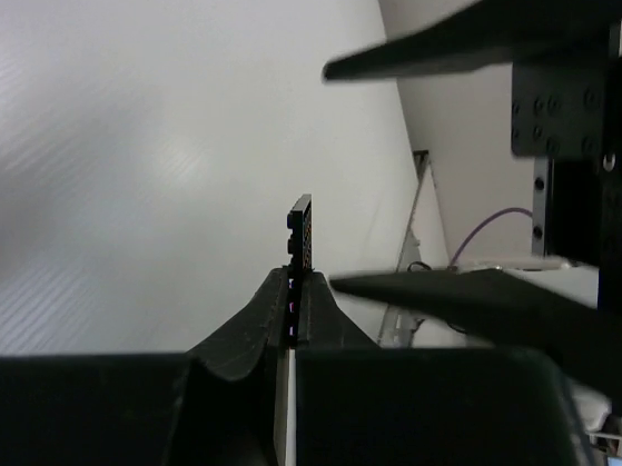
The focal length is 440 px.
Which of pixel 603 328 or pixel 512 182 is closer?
pixel 603 328

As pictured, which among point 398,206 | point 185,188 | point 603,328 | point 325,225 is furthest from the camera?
point 398,206

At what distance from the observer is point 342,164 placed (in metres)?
0.470

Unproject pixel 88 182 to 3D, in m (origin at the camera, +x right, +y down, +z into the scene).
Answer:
(-0.104, -0.023, 0.204)

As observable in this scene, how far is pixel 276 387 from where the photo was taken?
0.090m

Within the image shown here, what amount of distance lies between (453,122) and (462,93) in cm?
5.8

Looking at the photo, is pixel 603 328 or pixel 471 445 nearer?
pixel 471 445

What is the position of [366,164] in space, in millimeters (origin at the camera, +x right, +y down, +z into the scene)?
(69, -85, 537)

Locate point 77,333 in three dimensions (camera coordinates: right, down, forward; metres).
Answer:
(-0.105, 0.045, 0.198)

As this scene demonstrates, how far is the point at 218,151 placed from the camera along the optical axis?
0.289 metres

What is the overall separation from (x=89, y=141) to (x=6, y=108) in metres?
0.037

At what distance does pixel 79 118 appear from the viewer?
0.661 feet

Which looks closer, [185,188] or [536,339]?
[536,339]

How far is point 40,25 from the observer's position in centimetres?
18.7

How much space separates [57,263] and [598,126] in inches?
8.45

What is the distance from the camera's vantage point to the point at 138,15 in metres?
0.233

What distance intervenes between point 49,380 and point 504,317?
0.439ft

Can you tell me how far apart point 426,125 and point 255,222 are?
59.0cm

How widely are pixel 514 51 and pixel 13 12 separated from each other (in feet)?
0.642

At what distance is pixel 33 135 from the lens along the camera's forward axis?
183 mm

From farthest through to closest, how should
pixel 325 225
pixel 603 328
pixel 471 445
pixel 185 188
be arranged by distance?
pixel 325 225 > pixel 185 188 > pixel 603 328 > pixel 471 445

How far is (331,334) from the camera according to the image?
8.9 centimetres

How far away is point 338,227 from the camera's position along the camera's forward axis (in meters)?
0.455
